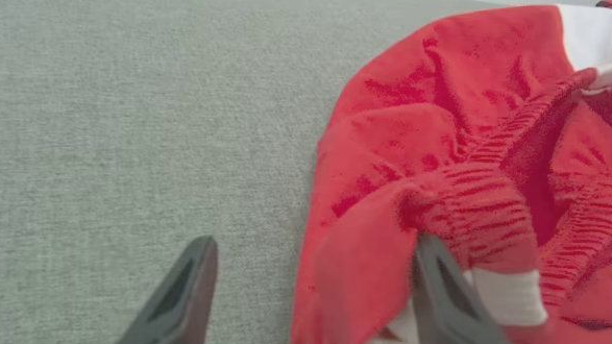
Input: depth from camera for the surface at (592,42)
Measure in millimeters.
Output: About 247 mm.
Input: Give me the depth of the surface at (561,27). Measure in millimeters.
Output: About 248 mm.
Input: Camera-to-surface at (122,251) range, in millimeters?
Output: About 164 mm.
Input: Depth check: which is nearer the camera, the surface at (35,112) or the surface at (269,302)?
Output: The surface at (269,302).
